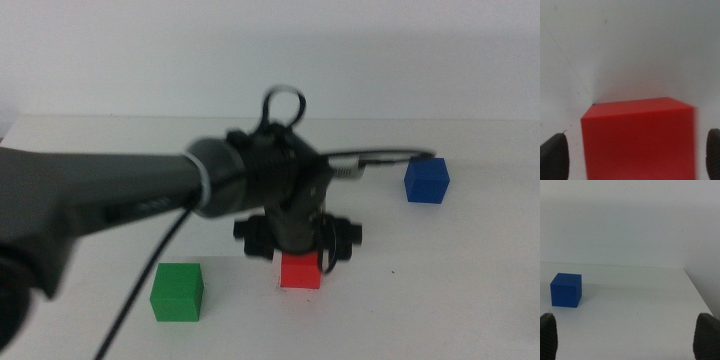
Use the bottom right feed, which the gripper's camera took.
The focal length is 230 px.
The blue cube at x=566, y=290: how far in front of the fingers, along the direction the hand points? [centimeters] Format: JSON
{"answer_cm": 29.4}

does the gripper need to shift left to line up with the blue cube at x=566, y=290
Format: JSON
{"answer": true}

